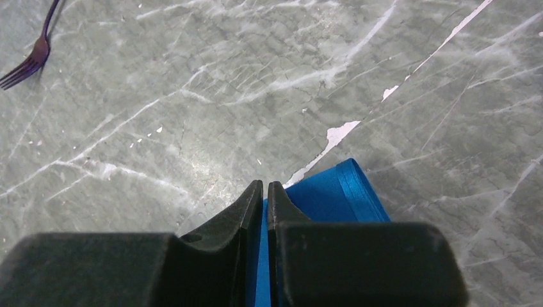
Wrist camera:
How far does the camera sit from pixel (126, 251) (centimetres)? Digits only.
3.2
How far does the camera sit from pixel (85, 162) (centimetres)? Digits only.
24.0
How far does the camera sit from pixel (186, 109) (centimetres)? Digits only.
20.8
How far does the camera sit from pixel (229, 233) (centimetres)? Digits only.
7.9
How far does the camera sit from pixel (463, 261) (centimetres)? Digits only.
14.2
